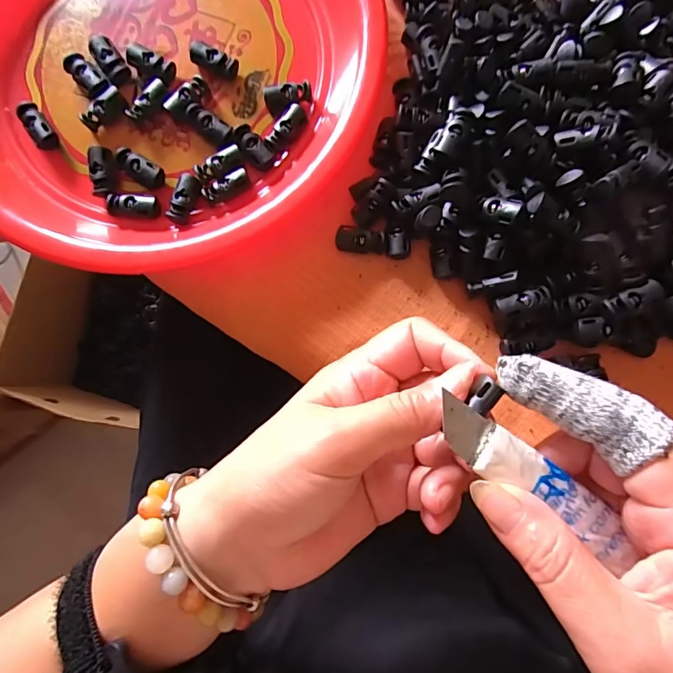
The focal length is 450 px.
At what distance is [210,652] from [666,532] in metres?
0.185

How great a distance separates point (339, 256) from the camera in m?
0.255

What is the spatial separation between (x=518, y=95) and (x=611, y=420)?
0.172m

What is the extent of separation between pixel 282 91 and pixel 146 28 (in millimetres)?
97

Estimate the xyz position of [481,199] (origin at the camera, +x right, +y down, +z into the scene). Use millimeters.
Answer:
(76, -72, 238)

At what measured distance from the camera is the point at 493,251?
236 mm

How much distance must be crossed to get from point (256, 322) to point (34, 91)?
0.645ft

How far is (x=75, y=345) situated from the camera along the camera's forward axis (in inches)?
29.19

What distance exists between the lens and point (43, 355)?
678 millimetres

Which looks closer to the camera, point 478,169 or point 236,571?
point 236,571

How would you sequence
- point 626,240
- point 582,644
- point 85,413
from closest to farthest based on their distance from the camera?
point 582,644
point 626,240
point 85,413

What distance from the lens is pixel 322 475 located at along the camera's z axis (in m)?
0.157

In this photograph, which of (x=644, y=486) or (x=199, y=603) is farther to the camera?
(x=199, y=603)

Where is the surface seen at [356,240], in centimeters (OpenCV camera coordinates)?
(1.1, -5.3, 25.0)

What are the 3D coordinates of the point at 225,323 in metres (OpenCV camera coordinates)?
(-0.066, -0.008, 0.271)

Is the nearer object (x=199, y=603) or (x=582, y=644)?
(x=582, y=644)

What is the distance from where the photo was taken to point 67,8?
281 millimetres

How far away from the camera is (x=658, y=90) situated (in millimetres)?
223

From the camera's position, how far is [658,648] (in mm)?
126

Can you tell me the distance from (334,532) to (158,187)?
8.16 inches

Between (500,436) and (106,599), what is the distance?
6.52 inches

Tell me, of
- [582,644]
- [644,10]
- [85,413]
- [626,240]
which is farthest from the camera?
[85,413]

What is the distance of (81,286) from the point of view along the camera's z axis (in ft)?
2.381
